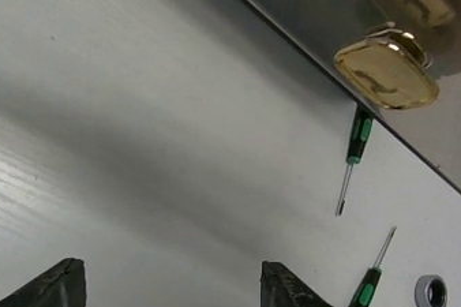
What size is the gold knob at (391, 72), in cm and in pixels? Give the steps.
Real span ≈ 2.7 cm
Endpoints: (359, 90), (425, 55)
Span in pixels = √((425 - 359)² + (90 - 55)²) = 75 px
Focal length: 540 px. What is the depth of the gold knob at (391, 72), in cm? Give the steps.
Distance from the camera = focal length × real span / span in pixels = 540 × 2.7 / 75 = 19.4 cm
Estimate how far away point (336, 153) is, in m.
0.46
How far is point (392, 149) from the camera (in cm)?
49.7
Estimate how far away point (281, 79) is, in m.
0.42
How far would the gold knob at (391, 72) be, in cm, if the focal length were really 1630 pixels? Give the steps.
Distance from the camera = focal length × real span / span in pixels = 1630 × 2.7 / 75 = 58.7 cm
